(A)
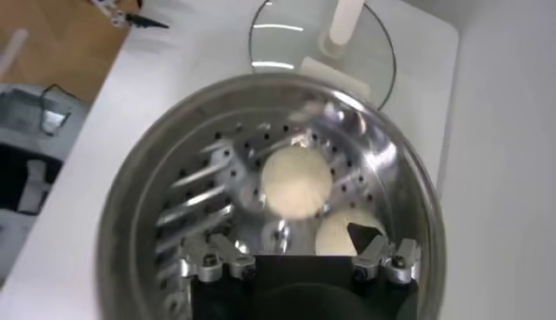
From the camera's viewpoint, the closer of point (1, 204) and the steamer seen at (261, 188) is the steamer seen at (261, 188).
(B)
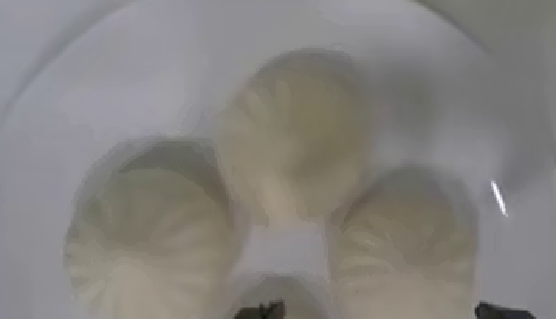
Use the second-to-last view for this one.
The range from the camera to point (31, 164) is 81 centimeters.
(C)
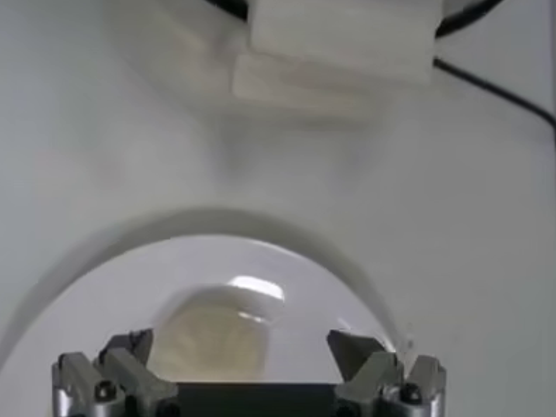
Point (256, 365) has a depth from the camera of 35 centimeters.
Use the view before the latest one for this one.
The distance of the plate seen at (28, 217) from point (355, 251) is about 17 centimeters.
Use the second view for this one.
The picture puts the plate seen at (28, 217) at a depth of 28 centimeters.
